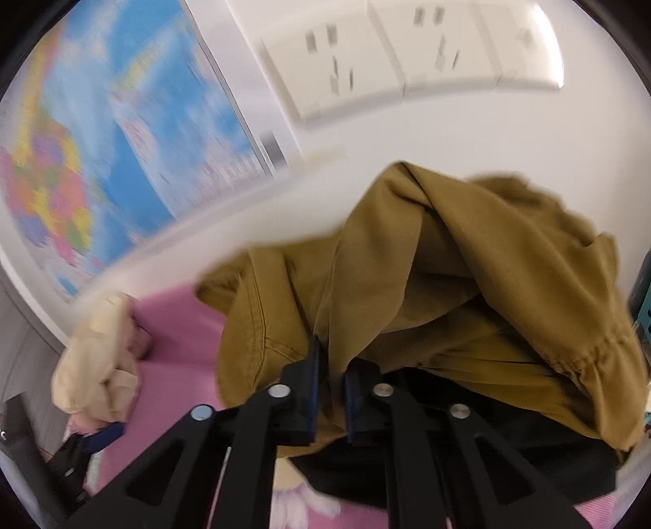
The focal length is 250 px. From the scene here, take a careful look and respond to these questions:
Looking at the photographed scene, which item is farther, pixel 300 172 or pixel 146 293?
pixel 146 293

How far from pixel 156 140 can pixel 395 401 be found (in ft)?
0.899

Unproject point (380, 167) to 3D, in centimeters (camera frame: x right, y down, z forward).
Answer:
(4.6, -9.7, 19.5)

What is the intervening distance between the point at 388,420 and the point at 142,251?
1.130 ft

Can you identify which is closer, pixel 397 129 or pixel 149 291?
pixel 397 129

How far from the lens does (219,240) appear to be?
25.5cm

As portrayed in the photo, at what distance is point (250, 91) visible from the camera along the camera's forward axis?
0.151 meters

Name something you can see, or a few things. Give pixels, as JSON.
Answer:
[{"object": "mustard garment", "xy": [447, 264]}]

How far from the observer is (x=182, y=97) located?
0.481ft

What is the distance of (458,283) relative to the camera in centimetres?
11.9

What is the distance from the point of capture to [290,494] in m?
0.147

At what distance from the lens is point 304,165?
0.199 metres

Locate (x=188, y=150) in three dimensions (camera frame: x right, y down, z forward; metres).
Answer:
(-0.128, -0.121, 0.183)

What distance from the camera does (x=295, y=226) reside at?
24.1 cm

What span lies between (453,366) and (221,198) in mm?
237

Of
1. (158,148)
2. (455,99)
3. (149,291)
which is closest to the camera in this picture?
(455,99)

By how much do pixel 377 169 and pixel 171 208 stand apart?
21.5 cm

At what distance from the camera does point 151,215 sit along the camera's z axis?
0.231m
